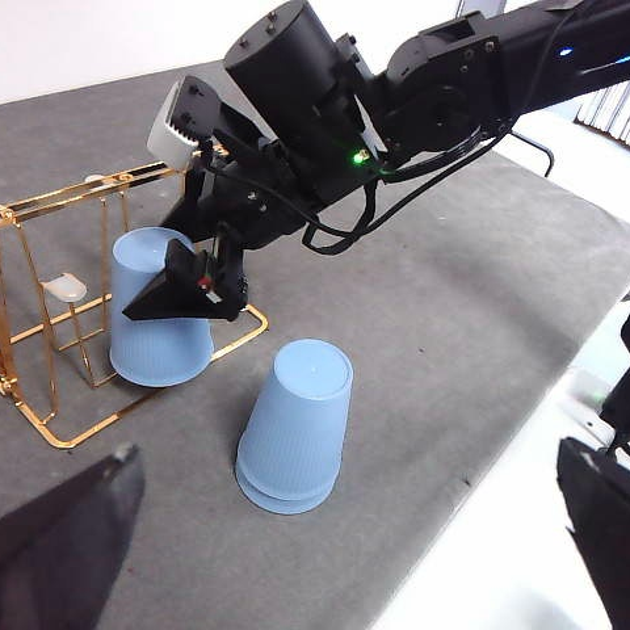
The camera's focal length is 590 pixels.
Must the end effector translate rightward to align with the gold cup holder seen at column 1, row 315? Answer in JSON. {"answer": false}
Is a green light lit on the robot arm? Yes, it is.
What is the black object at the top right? It is a robot arm reaching over the table.
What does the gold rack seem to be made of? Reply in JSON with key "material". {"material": "metal"}
